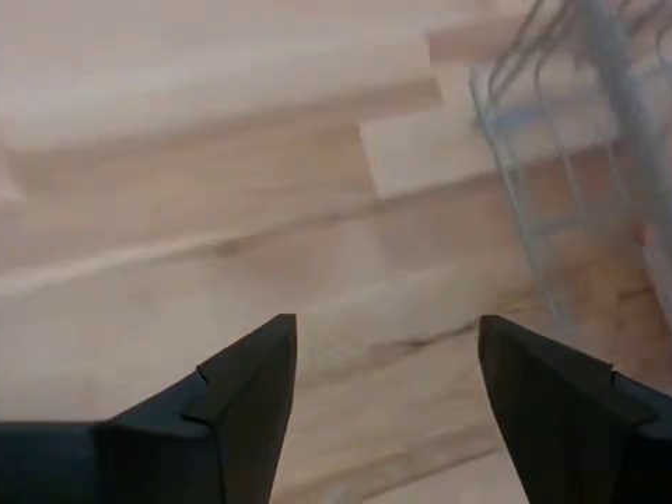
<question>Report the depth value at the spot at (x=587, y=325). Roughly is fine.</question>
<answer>Looks like 0.26 metres.</answer>
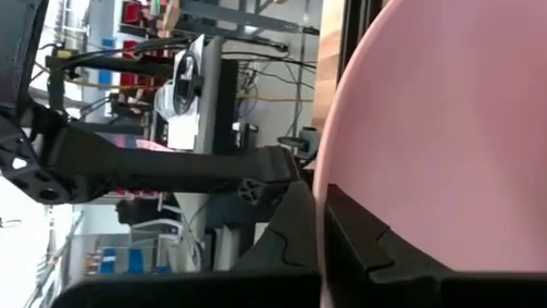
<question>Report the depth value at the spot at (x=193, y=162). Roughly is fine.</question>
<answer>Looks like 0.45 metres.</answer>
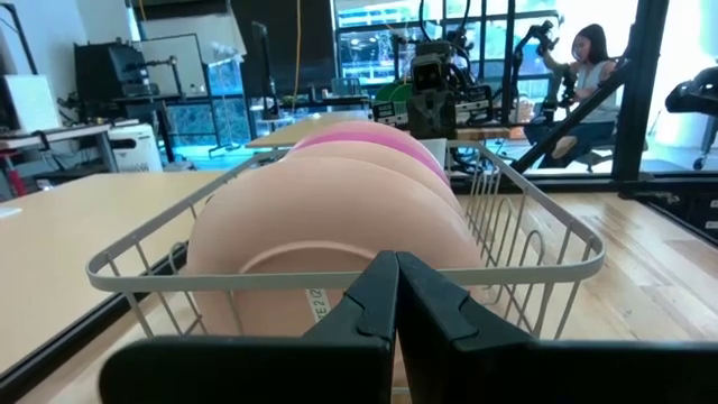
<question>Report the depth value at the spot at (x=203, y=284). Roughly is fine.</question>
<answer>Looks like 0.19 metres.</answer>
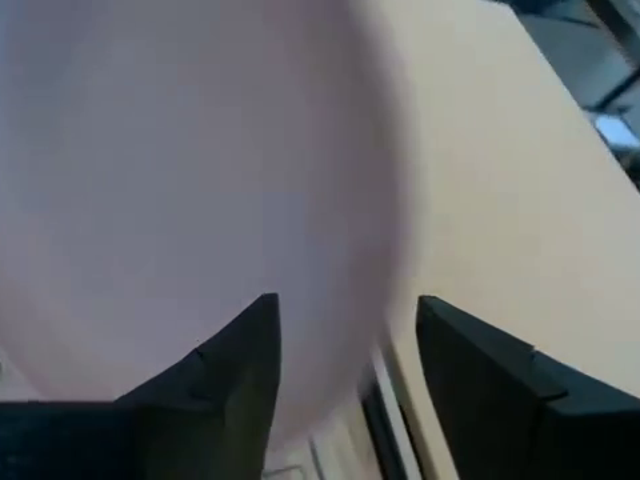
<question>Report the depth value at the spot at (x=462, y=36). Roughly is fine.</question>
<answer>Looks like 1.07 metres.</answer>
